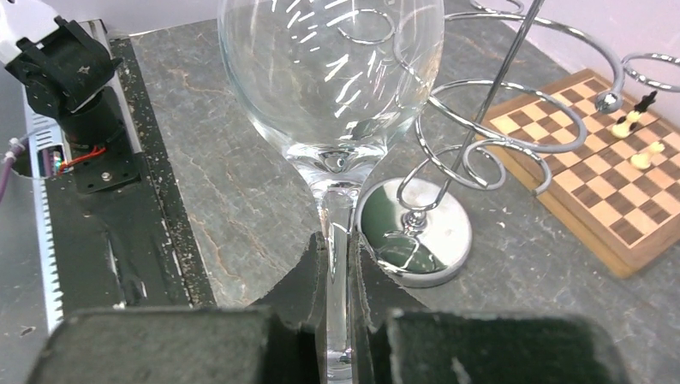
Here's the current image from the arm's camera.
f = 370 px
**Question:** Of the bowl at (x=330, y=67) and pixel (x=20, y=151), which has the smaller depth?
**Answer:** The bowl at (x=330, y=67), it seems.

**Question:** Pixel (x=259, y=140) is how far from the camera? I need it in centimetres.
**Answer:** 52.8 cm, roughly.

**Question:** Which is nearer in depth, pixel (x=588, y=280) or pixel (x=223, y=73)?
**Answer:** Pixel (x=588, y=280).

